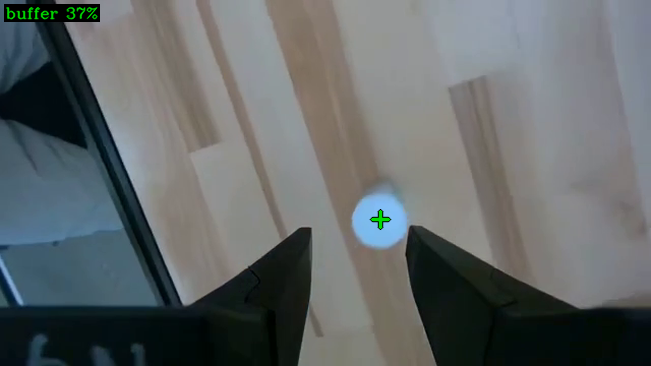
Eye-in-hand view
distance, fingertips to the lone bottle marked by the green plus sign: 2 inches
